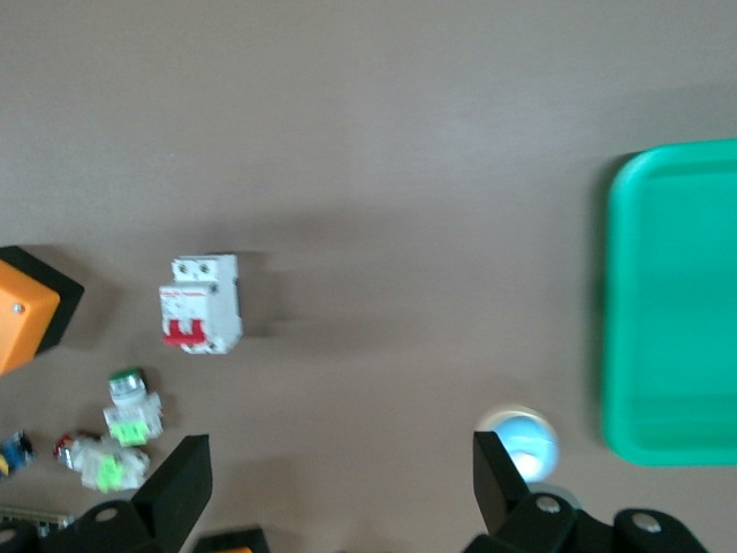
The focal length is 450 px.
Relative to the circuit breaker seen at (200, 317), which way, right or left in the camera view, is the gripper's sideways misalignment?
right

Would a sideways shift to the camera's left take the gripper away from or toward the circuit breaker?
toward

